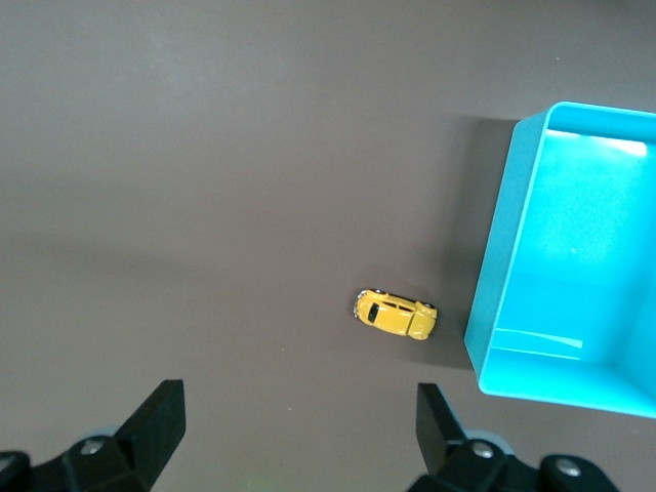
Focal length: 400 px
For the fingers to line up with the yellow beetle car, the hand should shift 100 mm right.
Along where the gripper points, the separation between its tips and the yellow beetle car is 340 mm.
